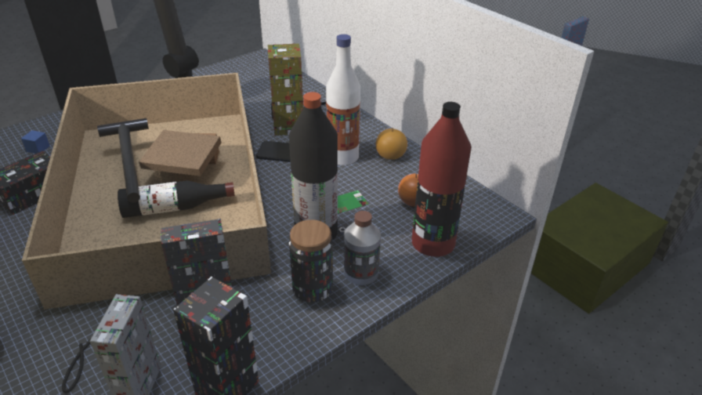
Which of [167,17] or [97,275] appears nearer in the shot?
[97,275]

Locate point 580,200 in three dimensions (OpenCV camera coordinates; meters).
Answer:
(0.947, 0.011, 2.450)

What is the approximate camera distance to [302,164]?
106.6 cm

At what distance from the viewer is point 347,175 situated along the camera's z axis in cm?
137.1

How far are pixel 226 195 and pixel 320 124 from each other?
13.01 inches

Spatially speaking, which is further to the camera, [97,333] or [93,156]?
[93,156]

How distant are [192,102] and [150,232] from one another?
17.46 inches

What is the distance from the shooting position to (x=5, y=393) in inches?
36.08

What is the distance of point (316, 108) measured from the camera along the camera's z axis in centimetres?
102.5

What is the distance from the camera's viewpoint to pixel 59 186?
121.5 centimetres

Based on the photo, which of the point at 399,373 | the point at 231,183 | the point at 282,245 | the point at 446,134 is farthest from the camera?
the point at 399,373

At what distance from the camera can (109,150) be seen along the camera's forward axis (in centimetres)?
143.0

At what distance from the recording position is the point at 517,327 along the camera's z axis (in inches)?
87.58

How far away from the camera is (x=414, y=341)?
1877 millimetres

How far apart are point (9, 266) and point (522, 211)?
1.03 m

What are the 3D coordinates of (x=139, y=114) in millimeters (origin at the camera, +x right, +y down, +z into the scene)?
(-534, -211, 1505)

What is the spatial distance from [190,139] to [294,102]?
268 mm
